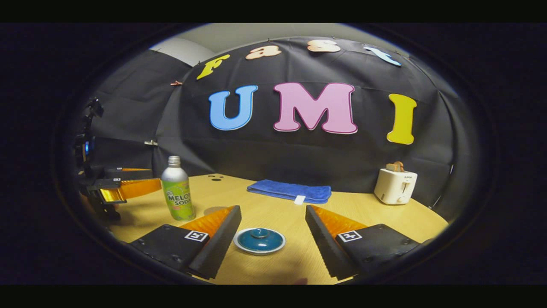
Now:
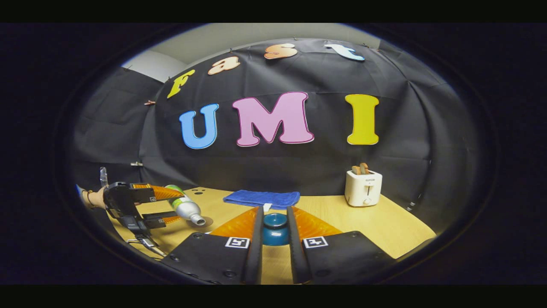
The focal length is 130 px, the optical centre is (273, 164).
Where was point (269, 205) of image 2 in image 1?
[302, 198]
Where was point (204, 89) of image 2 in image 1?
[241, 72]
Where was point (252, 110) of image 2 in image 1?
[296, 95]
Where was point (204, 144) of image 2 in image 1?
[234, 126]
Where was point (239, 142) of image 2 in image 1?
[276, 126]
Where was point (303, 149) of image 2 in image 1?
[342, 141]
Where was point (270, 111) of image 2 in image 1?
[315, 98]
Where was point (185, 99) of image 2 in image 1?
[218, 79]
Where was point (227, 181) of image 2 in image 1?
[251, 169]
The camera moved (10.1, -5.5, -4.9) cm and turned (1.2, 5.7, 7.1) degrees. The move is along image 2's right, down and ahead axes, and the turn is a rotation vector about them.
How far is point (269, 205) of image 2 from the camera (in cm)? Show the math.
Same point in image 1: (302, 198)
Lens distortion: too large to triangulate
Depth by eye: about 52.0 cm
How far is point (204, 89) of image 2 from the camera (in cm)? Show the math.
Same point in image 1: (241, 72)
Lens distortion: too large to triangulate
Depth by eye: about 54.5 cm
